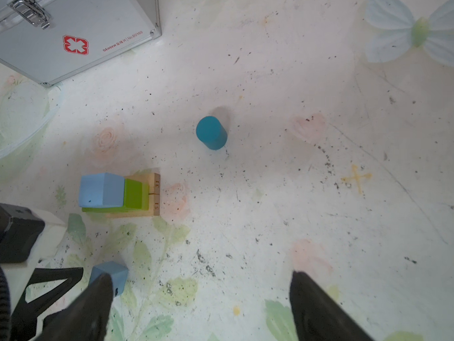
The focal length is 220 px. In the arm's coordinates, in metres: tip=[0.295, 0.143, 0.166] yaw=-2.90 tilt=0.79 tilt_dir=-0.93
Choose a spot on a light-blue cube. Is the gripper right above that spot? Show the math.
Light-blue cube: at (100, 187)
Going straight down, the gripper lands at: (254, 245)
Gap right in the image: about -0.127 m
Gap up in the image: about 0.054 m
Image right, in the arm's axes = (cos(yaw), sin(yaw)) = (cos(-2.90), sin(-2.90)) = (-0.971, -0.239)
Image up, in the arm's axes = (-sin(yaw), cos(yaw)) = (0.239, -0.971)
Move = gap right * image right + gap up * image up = -0.127 * (-0.971, -0.239) + 0.054 * (0.239, -0.971) = (0.136, -0.022) m
New position = tip + move = (0.295, 0.143) + (0.136, -0.022) = (0.431, 0.121) m
Distance to move = sqrt(0.136^2 + (-0.022)^2) = 0.138 m
Lined up (within 0.02 m)? 0.138 >= 0.02, so no
